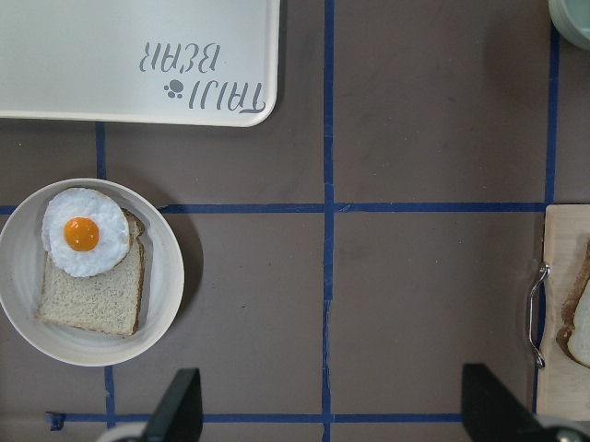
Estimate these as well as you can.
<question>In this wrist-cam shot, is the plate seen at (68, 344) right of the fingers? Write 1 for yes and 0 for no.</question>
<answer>0</answer>
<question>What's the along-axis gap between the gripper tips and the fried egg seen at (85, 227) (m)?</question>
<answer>0.275 m</answer>
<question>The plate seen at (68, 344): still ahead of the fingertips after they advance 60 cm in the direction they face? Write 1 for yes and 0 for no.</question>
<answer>0</answer>
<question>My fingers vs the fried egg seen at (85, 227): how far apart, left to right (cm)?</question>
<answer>left: 22.6 cm</answer>
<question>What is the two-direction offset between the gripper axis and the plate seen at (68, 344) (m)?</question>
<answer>left: 0.258 m / down: 0.108 m</answer>
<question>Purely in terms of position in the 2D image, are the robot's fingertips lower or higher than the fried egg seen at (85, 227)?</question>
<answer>lower</answer>
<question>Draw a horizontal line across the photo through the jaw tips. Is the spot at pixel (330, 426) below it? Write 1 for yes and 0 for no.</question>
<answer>1</answer>
